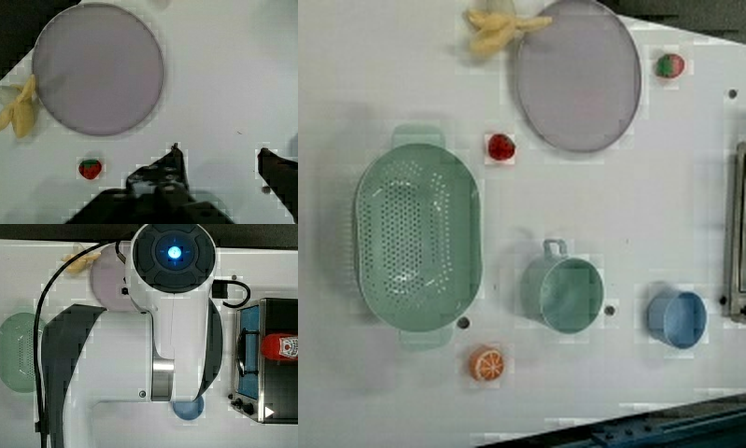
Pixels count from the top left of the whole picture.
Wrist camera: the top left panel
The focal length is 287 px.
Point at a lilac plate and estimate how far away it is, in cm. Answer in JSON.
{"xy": [98, 69], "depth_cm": 53.5}
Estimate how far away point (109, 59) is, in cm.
53.6
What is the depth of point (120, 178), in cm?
54.3
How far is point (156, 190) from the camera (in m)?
0.11
